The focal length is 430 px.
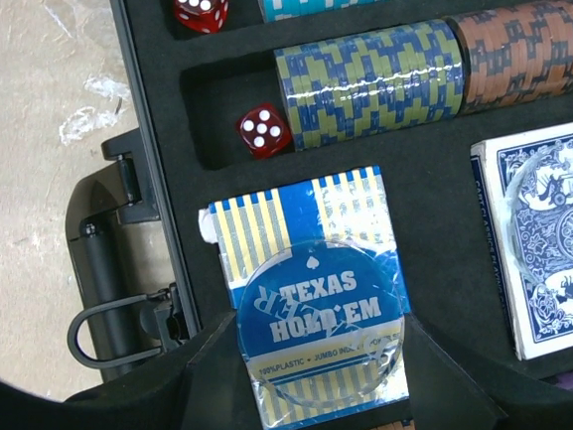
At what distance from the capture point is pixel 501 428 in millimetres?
60

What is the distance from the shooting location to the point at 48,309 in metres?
0.224

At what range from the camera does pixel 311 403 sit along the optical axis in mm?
162

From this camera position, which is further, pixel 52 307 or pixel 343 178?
pixel 52 307

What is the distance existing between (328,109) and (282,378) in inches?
3.95

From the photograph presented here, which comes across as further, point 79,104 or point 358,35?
point 79,104

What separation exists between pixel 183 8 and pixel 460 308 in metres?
0.164

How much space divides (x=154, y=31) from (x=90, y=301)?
4.74 inches

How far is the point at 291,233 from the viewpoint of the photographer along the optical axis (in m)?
0.161

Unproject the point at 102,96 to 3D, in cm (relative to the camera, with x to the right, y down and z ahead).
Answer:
(-9.0, -5.9, 22.2)

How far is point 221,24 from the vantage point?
0.187 m

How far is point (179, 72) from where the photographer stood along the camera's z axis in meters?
0.170

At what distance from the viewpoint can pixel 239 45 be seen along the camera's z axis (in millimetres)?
169

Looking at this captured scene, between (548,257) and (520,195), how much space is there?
2.8cm

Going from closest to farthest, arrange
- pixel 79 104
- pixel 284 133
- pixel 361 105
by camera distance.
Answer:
pixel 361 105
pixel 284 133
pixel 79 104

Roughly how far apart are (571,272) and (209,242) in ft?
0.473

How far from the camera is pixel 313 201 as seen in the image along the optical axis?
160 mm

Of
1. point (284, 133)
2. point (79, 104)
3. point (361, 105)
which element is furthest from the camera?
point (79, 104)

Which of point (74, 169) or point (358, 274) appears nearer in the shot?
point (358, 274)

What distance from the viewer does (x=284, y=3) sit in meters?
0.163

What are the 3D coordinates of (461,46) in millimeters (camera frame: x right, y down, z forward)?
(66, -63, 155)

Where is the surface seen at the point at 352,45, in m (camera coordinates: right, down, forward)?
(0.024, -0.062, 0.156)

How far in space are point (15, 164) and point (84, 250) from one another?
0.062 metres
